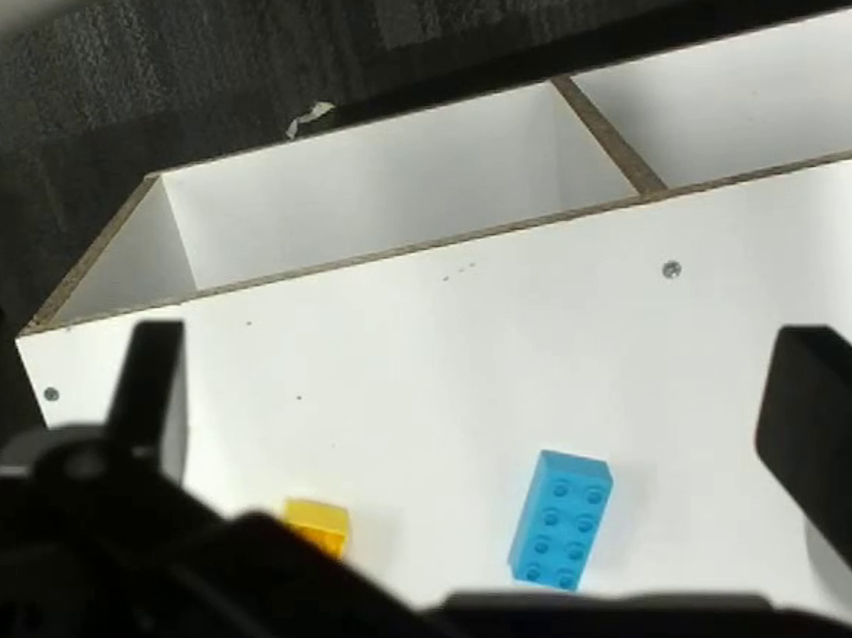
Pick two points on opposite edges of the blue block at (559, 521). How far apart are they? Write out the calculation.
Physical span ≈ 3.7 cm
Edge pixels: (521, 510), (599, 533)
Span in pixels = √((599 - 521)² + (533 - 510)²) = 81 px
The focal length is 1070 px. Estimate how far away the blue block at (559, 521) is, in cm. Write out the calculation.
Distance = focal length × physical span / span in pixels = 1070 × 3.7 / 81 = 48.9 cm
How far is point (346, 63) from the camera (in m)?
1.247
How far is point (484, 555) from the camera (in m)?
0.538
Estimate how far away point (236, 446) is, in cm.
52.9
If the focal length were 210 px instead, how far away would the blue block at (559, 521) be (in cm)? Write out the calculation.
Distance = focal length × physical span / span in pixels = 210 × 3.7 / 81 = 9.6 cm
